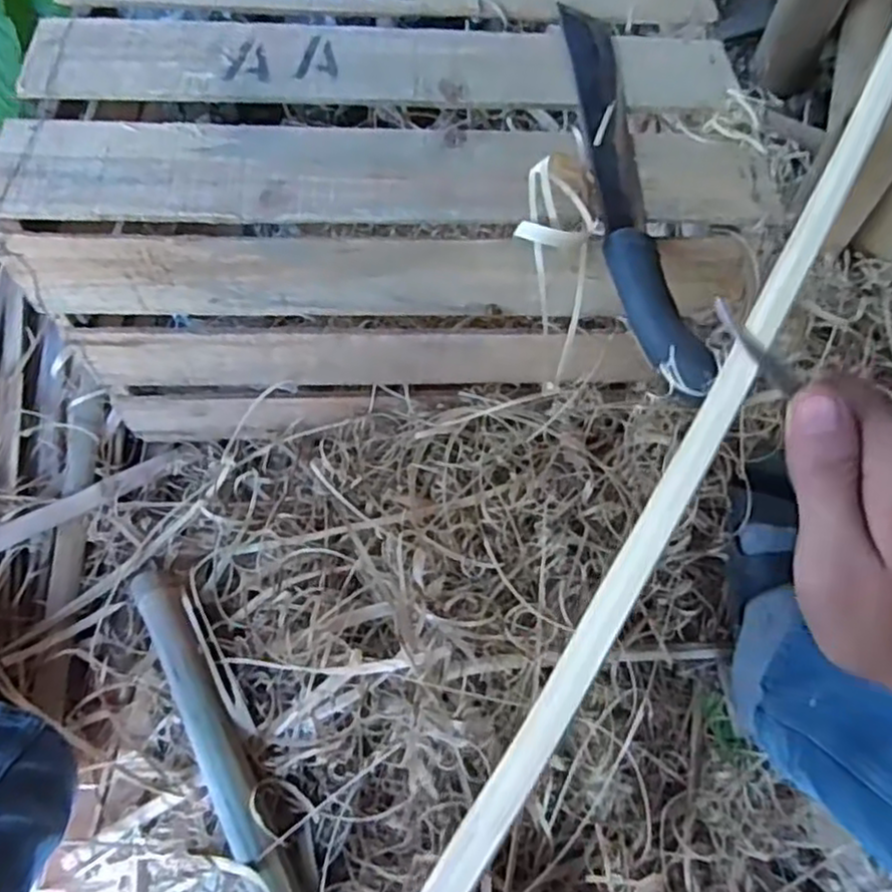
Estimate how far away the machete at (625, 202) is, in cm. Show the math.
Opposite edges: (563, 4), (689, 398)
Actual size ≈ 31.9 cm
Size in pixels = sqrt((689 - 563)^2 + (398 - 4)^2) = 414 px
Focal length ≈ 700 px
Distance from the camera = focal length * actual size / size in pixels = 700 * 31.9 / 414 = 53.9 cm
